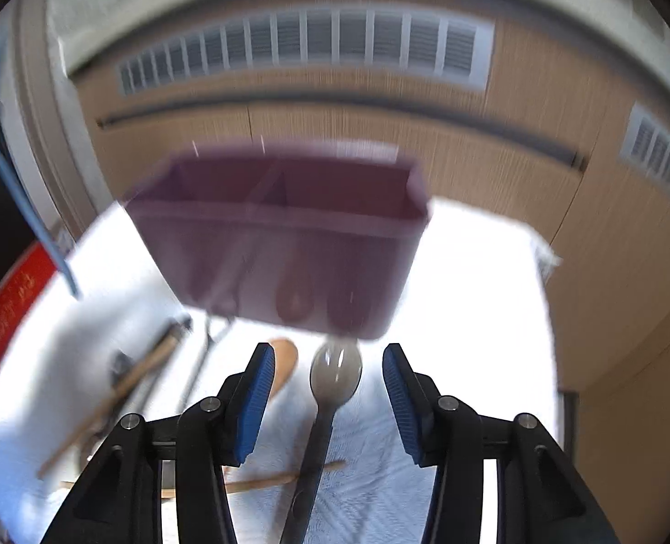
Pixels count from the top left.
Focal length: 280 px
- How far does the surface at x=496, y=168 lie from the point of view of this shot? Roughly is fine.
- 0.27 m.
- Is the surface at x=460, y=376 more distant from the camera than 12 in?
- No.
